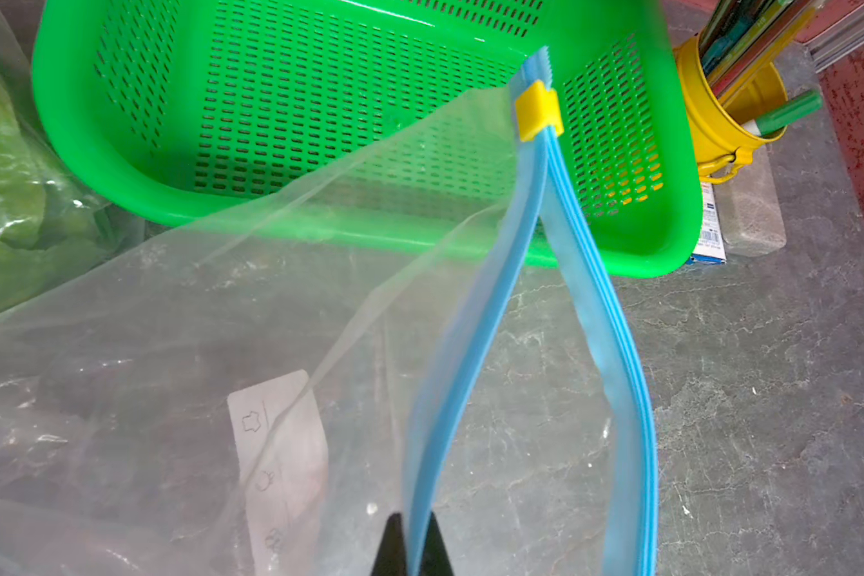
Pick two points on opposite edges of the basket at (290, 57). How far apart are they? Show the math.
True span ≈ 37.6 cm
Opposite edges: (40, 29), (683, 101)
Span in the image = √((683 - 40)² + (101 - 29)²) = 647 px
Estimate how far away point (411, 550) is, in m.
0.08
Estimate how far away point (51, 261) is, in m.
0.19
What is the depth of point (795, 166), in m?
0.53
